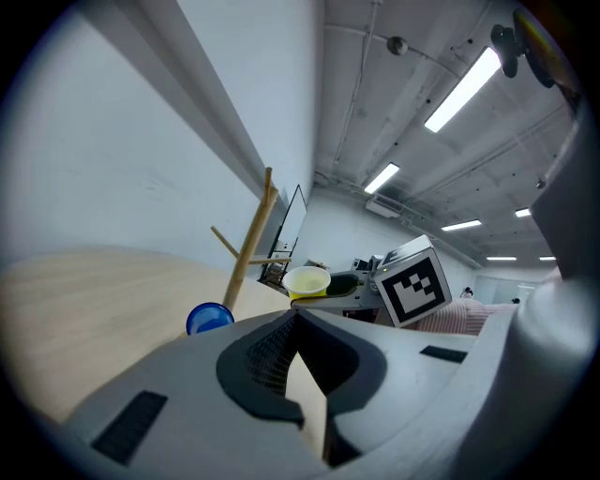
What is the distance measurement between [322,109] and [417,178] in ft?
8.523

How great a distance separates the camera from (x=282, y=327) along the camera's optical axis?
0.082 meters

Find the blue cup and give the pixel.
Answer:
(208, 319)

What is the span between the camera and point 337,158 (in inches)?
105.52

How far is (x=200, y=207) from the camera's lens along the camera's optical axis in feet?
2.468

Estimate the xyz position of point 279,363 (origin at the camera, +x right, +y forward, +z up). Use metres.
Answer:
(-0.011, 0.077, -0.087)

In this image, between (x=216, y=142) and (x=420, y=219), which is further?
(x=420, y=219)

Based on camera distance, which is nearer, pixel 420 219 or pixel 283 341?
pixel 283 341

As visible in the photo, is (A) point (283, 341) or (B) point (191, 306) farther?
(B) point (191, 306)

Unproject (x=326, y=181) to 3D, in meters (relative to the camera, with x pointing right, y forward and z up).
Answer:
(0.906, 3.961, 1.605)

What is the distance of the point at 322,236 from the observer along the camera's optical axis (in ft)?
13.646

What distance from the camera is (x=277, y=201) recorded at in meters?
1.891

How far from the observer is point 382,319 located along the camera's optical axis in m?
0.120

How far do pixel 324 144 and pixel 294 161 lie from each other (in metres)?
1.399

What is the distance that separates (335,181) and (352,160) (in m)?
0.949

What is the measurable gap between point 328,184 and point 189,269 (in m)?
4.205

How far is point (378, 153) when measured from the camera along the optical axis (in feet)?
7.887

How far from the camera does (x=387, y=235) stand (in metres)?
4.076
